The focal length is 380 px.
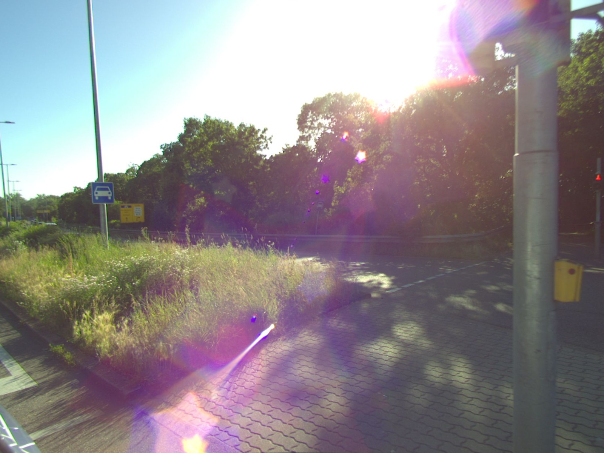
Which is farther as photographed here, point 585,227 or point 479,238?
point 585,227

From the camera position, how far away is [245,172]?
99.0ft

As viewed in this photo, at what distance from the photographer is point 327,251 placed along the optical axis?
19.1m

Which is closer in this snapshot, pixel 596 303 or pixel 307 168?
pixel 596 303

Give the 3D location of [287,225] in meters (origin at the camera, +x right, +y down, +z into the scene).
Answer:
(-0.94, -0.09, 24.11)

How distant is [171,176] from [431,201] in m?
39.6

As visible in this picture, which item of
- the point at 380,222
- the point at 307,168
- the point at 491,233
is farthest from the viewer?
the point at 307,168

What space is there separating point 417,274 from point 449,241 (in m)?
6.76

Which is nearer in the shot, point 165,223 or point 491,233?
point 491,233

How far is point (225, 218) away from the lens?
30360 mm

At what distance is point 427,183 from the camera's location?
1931cm

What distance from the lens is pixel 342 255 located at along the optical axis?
57.1ft

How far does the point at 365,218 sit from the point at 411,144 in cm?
458

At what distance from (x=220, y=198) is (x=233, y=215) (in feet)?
6.35

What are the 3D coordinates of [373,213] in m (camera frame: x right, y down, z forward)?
(3.58, -0.64, 18.89)

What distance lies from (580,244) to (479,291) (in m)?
13.5

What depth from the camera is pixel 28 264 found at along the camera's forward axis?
9.30 metres

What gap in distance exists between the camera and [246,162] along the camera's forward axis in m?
28.6

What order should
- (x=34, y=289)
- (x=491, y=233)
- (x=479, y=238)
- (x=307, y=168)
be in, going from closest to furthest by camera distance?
1. (x=34, y=289)
2. (x=479, y=238)
3. (x=491, y=233)
4. (x=307, y=168)

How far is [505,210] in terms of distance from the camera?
25008mm

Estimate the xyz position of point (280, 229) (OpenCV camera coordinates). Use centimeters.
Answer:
(-137, 20, 2425)

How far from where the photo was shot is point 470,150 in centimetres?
1883

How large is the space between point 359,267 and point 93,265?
7346 millimetres
